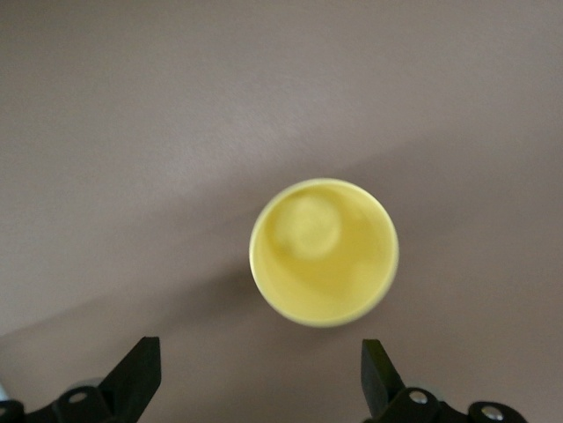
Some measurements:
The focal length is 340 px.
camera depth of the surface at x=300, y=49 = 24 cm
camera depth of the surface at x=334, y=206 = 26 cm
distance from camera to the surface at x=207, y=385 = 28 cm
